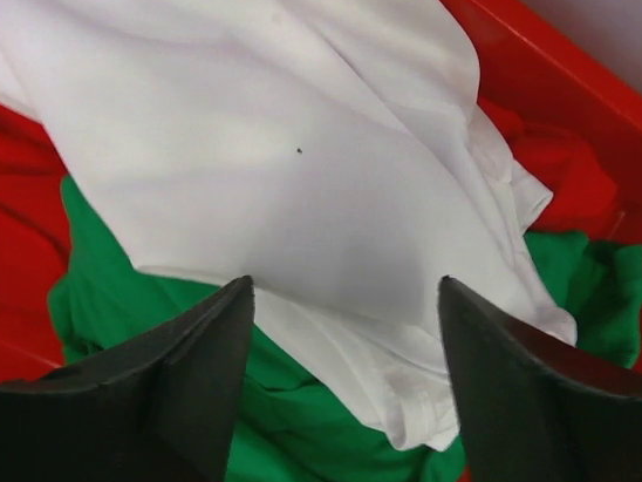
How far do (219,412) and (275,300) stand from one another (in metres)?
0.071

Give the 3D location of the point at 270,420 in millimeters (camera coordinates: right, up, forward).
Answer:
(-27, -95, 246)

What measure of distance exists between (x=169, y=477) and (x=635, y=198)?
0.282 m

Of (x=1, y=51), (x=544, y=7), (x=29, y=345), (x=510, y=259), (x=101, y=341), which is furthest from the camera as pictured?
(x=29, y=345)

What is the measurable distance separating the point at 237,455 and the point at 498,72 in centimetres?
22.6

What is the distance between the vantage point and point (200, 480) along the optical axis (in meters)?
0.101

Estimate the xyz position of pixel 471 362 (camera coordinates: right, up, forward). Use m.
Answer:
(0.037, -0.030, 0.110)

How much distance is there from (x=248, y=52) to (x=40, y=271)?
163 millimetres

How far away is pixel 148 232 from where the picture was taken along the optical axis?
6.31 inches

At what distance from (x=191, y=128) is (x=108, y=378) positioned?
10.7cm

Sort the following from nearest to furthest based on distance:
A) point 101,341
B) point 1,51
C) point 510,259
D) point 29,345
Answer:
point 1,51
point 510,259
point 101,341
point 29,345

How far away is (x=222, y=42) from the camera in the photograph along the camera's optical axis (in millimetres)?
170

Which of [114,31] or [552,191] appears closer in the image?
[114,31]

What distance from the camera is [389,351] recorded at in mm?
183

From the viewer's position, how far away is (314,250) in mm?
169

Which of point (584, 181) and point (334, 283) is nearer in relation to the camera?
point (334, 283)

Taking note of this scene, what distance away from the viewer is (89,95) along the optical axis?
0.516 ft

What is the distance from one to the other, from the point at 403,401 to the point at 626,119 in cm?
16.2

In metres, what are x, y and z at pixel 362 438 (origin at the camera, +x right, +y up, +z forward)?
(0.023, -0.110, 0.257)

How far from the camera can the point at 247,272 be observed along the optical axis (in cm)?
16.5

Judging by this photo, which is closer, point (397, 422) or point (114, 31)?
point (114, 31)

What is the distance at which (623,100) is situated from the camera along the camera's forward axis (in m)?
0.198

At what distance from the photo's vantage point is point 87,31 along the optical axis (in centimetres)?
15.8
